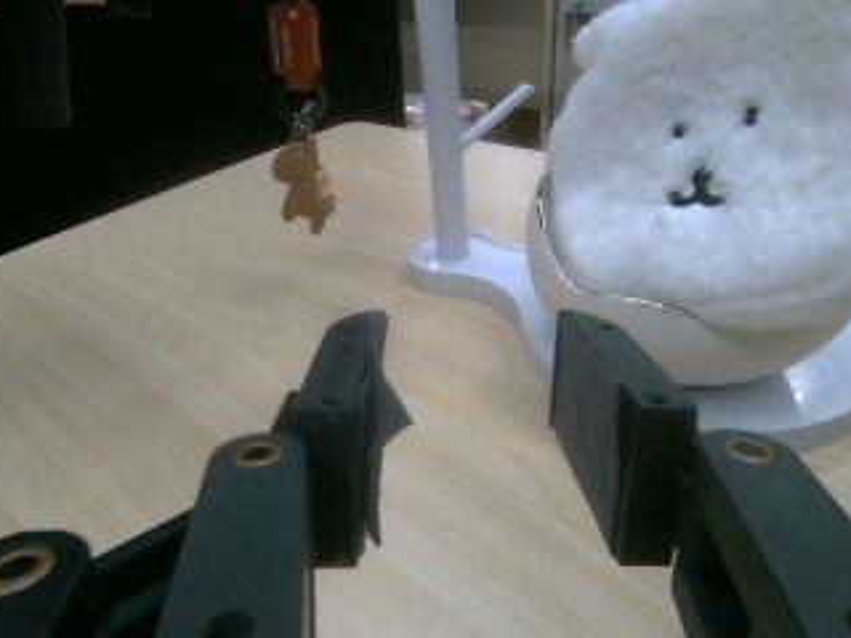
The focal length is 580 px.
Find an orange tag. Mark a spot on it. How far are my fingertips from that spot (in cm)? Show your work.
Where the fingertips would meet: pixel (462, 352), depth ≈ 11.2 cm
Orange tag: pixel (293, 33), depth ≈ 28.7 cm
Ahead = object depth − fingertip depth = 28.7 − 11.2 = 17.5 cm
Right of the fingertips ≈ -7.0 cm
Down from the fingertips ≈ -14.9 cm
Total distance = √(ahead² + right² + down²) = √(17.5² + (-7.0)² + (-14.9)²) = 24.0 cm
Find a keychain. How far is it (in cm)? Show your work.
Pixel: (299, 171)
Edge pixels: (275, 175), (319, 166)
Size in pixels = √((319 − 275)² + (175 − 166)²) = 45 px
Real size ≈ 2.5 cm
Depth = focal length × real size ÷ size in pixels = 580 × 2.5 ÷ 45 = 32.2 cm
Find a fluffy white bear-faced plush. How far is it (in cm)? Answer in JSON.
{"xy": [764, 152], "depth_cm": 18.6}
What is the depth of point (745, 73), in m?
0.193
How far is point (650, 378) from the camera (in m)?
0.078
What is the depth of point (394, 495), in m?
0.232
